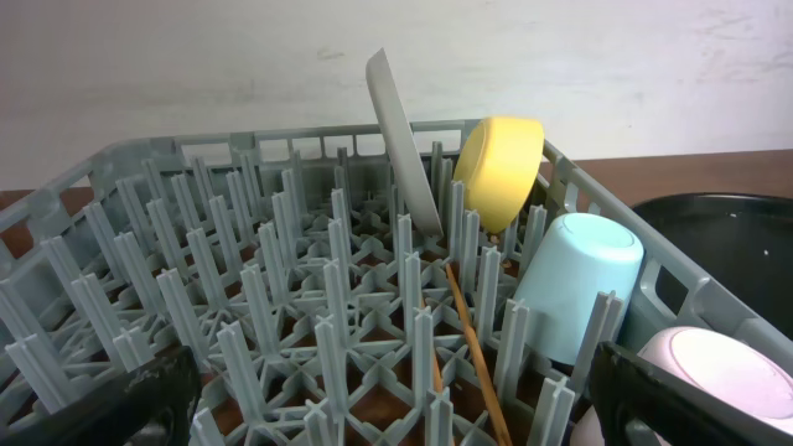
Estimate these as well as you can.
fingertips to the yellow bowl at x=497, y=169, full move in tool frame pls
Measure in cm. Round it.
right by 9 centimeters, down by 4 centimeters and forward by 27 centimeters
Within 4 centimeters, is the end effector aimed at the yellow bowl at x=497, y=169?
nope
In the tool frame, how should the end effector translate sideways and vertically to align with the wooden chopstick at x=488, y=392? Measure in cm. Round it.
right by 6 centimeters and down by 14 centimeters
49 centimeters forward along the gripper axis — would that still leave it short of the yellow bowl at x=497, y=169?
nope
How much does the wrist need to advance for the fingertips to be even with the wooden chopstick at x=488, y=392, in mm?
roughly 113 millimeters
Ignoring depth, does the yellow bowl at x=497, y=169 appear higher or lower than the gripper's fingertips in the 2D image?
higher
